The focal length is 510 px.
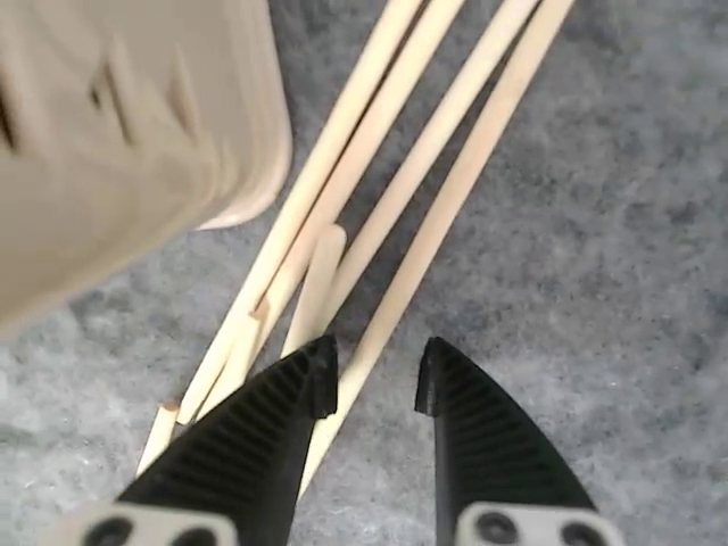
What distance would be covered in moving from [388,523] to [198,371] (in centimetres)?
6.7

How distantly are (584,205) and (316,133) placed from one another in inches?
2.45

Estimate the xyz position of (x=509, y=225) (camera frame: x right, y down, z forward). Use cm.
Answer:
(3.1, -1.1, 11.8)

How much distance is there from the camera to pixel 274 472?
0.09 metres

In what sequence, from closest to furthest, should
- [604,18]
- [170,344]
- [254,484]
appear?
[254,484] → [604,18] → [170,344]

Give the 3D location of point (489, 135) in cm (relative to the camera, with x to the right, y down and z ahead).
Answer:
(2.5, -3.0, 11.2)

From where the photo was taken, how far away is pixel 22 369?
140mm

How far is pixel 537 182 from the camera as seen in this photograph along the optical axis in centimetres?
11.5

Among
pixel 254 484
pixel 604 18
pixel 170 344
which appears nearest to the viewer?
pixel 254 484

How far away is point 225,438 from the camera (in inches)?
3.69

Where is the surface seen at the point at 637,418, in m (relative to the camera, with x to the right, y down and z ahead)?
(0.065, 0.036, 0.128)

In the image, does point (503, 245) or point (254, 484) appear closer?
point (254, 484)

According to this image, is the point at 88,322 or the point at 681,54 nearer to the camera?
the point at 681,54

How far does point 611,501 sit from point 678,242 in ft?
0.23

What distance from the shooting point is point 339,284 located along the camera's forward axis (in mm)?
124

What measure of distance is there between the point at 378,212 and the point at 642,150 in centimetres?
5.9

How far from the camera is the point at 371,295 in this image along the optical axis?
0.13 meters

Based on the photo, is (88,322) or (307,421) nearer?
(307,421)

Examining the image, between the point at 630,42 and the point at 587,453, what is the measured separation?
0.10 meters

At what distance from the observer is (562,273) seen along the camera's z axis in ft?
0.39

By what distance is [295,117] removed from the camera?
116mm

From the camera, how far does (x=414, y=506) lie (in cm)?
14.1
